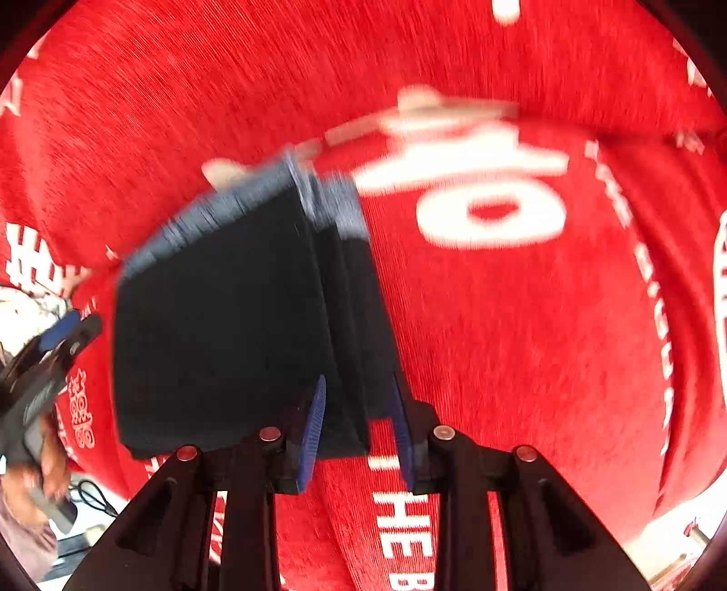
Determine whether the red cloth seen at (523, 341) is positioned at a distance of less than 0.22m from the camera.
=> yes
How far off is the red cloth seen at (523, 341) from the pants seen at (227, 327)?
=> 0.206m
How far is the pants seen at (227, 327) from me, looking through this camera?
=> 0.182m
So is the spot at pixel (383, 181) further from the camera than 0.4m, would you say?
=> no
How far from the spot at pixel (471, 337) is the spot at pixel (306, 442)?
=> 0.139m
Not the pixel distance, the real one: how far is the spot at pixel (495, 477) from the spot at pixel (530, 198)?
=> 0.212m
distance from camera to the spot at pixel (495, 477)?
=> 0.061m
